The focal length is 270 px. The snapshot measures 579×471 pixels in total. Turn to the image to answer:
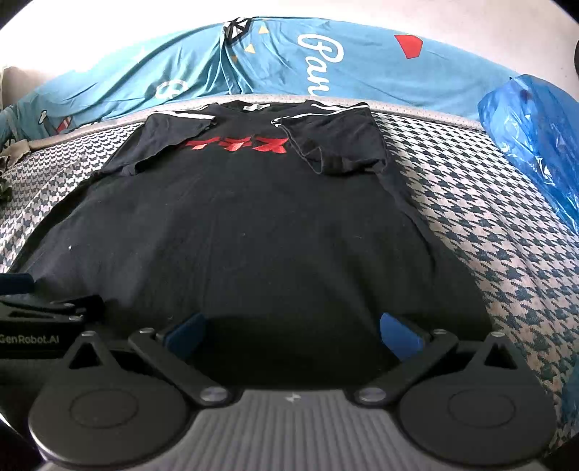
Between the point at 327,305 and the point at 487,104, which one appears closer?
the point at 327,305

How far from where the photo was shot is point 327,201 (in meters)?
0.228

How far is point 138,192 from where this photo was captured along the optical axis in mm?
245

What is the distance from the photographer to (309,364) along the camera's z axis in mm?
134

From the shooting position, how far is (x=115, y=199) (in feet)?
0.780

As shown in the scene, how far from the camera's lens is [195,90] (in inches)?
16.65

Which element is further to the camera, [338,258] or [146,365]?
[338,258]

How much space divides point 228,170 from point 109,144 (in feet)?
0.935

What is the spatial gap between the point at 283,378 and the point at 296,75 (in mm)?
477

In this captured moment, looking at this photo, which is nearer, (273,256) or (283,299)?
(283,299)

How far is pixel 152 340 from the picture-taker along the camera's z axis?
80mm

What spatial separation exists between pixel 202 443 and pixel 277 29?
55.1 cm

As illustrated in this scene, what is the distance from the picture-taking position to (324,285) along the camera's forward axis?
16.8 centimetres

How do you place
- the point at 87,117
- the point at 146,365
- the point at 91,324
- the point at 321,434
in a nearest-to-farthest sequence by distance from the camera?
the point at 321,434 → the point at 146,365 → the point at 91,324 → the point at 87,117

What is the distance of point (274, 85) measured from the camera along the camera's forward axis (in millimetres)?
421

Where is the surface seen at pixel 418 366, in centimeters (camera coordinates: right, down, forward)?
(3.6, 3.2, 6.6)

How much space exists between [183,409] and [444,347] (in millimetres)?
77

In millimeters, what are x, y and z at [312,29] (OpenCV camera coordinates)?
(36, -404, 368)

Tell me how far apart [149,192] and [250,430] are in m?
0.258

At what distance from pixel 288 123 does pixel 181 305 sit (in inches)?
10.42

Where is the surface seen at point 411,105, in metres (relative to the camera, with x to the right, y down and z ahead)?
(0.227, -0.277, 0.424)

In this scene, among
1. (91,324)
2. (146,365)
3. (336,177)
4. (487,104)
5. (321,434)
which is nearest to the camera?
(321,434)

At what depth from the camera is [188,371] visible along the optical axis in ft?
0.214
